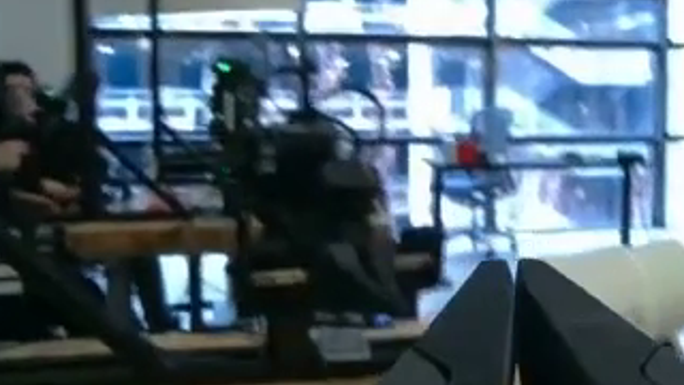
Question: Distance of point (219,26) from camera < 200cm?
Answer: No

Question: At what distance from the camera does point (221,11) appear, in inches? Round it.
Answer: ~166in

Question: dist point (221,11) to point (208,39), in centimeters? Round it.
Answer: ~18cm

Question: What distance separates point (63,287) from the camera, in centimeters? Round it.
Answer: ~74cm

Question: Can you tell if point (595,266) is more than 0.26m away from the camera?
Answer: Yes

